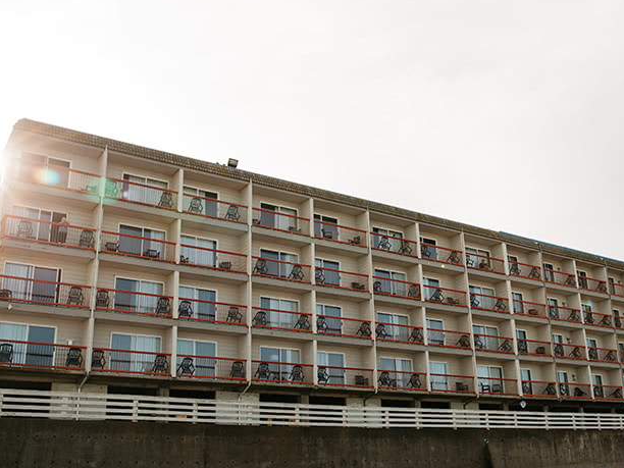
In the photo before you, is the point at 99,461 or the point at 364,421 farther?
the point at 364,421

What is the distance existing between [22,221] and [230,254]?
331 inches

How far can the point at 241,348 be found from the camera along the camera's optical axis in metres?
31.2

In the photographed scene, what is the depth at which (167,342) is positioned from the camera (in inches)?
1176

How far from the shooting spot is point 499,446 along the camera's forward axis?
28.5 m

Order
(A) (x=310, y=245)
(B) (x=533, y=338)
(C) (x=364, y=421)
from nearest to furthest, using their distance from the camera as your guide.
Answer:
(C) (x=364, y=421)
(A) (x=310, y=245)
(B) (x=533, y=338)

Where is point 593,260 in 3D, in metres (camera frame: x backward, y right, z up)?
(-46.53, 19.49, -1.82)

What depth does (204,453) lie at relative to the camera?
22.4 m

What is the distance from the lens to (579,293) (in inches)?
1722

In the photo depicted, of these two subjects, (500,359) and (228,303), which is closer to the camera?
(228,303)

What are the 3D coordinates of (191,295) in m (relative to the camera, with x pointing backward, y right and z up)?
(-31.74, -5.31, -2.74)

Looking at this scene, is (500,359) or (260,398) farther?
(500,359)

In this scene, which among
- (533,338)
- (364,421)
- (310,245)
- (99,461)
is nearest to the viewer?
(99,461)

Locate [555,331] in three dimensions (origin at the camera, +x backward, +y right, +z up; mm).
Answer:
(-43013, 15495, -6245)

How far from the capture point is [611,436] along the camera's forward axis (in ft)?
106

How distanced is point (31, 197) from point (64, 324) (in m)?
5.31

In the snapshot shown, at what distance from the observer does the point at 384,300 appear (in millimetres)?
35793

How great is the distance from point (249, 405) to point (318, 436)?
9.01 ft

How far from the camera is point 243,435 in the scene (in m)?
23.4

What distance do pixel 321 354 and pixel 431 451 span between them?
28.4 ft

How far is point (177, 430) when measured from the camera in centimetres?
2227

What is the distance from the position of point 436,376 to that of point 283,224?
1139 cm

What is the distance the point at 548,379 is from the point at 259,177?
831 inches
